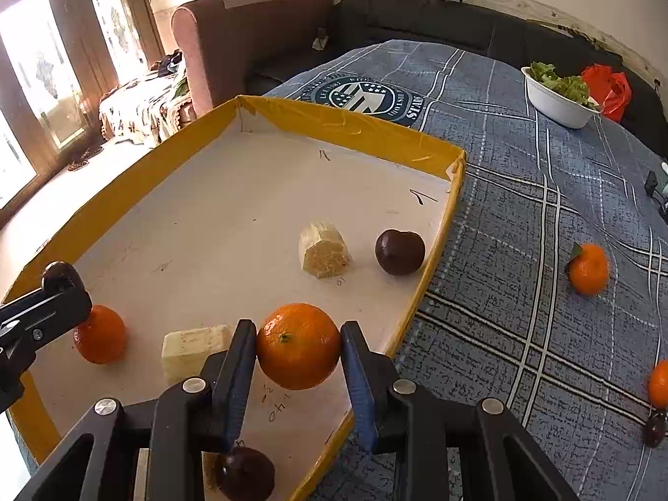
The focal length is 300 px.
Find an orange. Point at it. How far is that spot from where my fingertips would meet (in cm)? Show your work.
Where the fingertips would meet: at (297, 333), depth ~ 12.9 cm
Orange: at (298, 345), depth ~ 10.4 cm
Ahead = object depth - fingertip depth = 10.4 - 12.9 = -2.5 cm
Right of the fingertips ~ 0.0 cm
Down from the fingertips ~ -0.2 cm
Distance = sqrt(ahead**2 + right**2 + down**2) = sqrt((-2.5)**2 + 0.0**2 + (-0.2)**2) = 2.5 cm
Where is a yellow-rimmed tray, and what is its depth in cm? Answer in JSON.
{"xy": [351, 124], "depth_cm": 23.8}
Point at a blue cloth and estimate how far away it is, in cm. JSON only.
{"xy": [545, 216], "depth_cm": 19.1}
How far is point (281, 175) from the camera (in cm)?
24.5
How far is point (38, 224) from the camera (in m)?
1.640
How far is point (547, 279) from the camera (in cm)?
15.8
